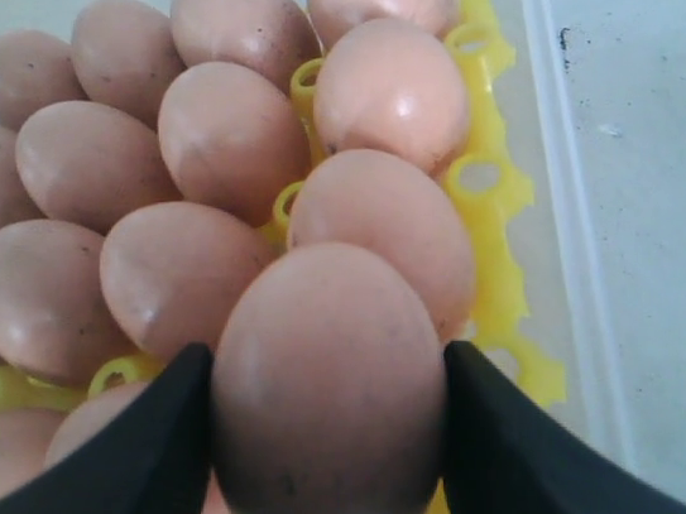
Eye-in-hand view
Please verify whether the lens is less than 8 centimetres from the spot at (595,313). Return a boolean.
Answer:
false
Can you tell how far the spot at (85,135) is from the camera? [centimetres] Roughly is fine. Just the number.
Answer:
18
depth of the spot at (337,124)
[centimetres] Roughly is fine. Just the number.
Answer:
16
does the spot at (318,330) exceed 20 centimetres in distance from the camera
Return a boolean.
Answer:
false
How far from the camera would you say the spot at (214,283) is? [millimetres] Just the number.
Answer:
144
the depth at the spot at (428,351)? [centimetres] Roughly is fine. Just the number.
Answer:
10
